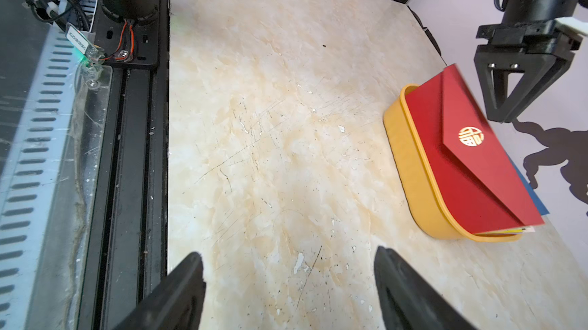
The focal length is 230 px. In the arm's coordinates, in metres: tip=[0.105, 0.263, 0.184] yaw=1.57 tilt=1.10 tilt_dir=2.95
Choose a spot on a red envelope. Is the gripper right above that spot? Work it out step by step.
Red envelope: pixel (486, 198)
Going straight down, the gripper lands at: (231, 284)
Offset right in the picture ≈ 0.289 m
Offset up in the picture ≈ 0.090 m
Picture right, in the arm's axes = (cos(yaw), sin(yaw)) = (cos(1.57), sin(1.57)) = (0.001, 1.000)
Picture up, in the arm's axes = (-sin(yaw), cos(yaw)) = (-1.000, 0.001)
Move = offset right × picture right + offset up × picture up = 0.289 × (0.001, 1.000) + 0.090 × (-1.000, 0.001) = (-0.090, 0.289) m
Target = tip + move = (0.105, 0.263) + (-0.090, 0.289) = (0.015, 0.552) m
Length of the move = √((-0.090)² + 0.289²) = 0.303 m
Lined up (within 0.02 m)? 0.303 ≥ 0.02, so no
